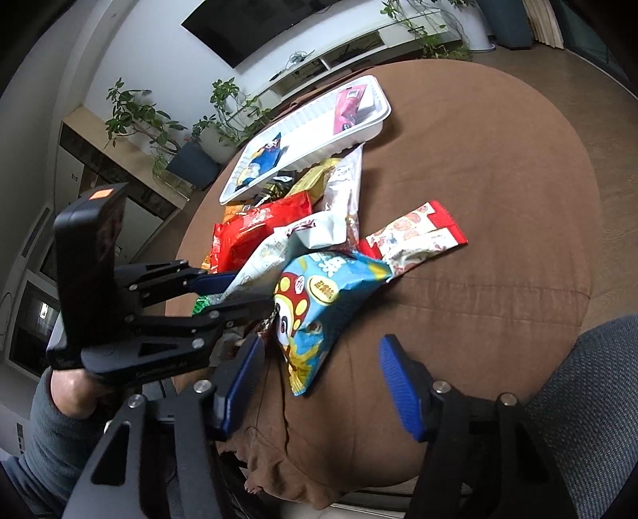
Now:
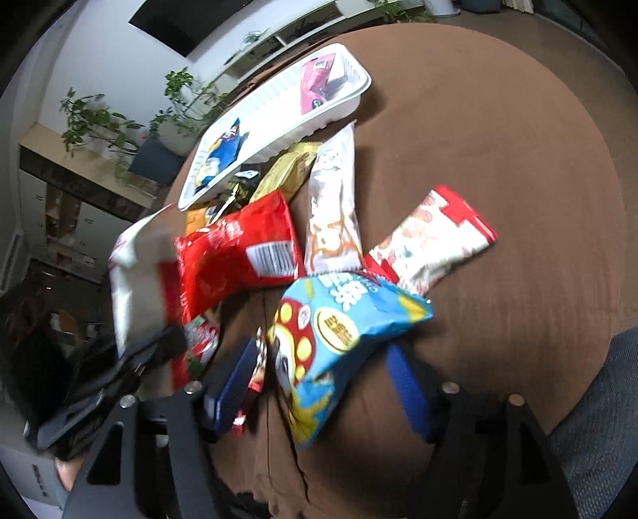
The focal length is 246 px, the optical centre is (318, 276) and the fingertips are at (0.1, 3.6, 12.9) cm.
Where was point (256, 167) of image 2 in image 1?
[291, 173]
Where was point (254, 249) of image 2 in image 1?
[280, 231]
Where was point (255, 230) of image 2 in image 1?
[282, 216]
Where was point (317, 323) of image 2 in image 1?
[309, 287]
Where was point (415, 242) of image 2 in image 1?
[400, 233]
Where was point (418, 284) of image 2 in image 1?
[395, 265]
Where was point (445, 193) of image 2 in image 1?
[435, 205]
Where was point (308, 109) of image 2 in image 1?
[339, 130]
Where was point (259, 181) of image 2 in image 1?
[292, 185]
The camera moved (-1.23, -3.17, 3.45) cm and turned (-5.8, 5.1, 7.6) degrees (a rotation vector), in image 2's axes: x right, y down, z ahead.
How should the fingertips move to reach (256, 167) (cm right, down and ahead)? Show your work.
Match in image 1: (291, 173)
Lens distortion: too large to triangulate
Depth ≈ 21.8 cm
Right of the camera ≈ -6.1 cm
Down from the camera ≈ -10.7 cm
Offset = (right, down, depth) - fingertips = (-6.1, -10.7, 21.8) - (0.1, 3.6, 12.9) = (-6.2, -14.3, 8.9) cm
Between the fingers? no
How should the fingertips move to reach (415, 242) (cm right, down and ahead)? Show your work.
Match in image 1: (400, 233)
Lens distortion: small
Without the rotation = (400, 233) rotated by (5.8, -5.1, -7.6) degrees = (370, 199)
Shift in x = 370 - 415 = -45 px
Pixels from centre = 370 - 318 = 52 px
Depth = (focal length * move right - pixels from centre * move ahead) / shift = (246 * (-1.23) - 52 * 3.45) / (-45) = (-302.58 - 179.4) / (-45) = -481.98 / (-45) = 10.7 cm
Right of the camera ≈ 4.5 cm
Down from the camera ≈ -1.6 cm
Offset = (right, down, depth) - fingertips = (4.5, -1.6, 10.7) - (0.1, 3.6, 12.9) = (4.4, -5.2, -2.2) cm
Between the fingers? no
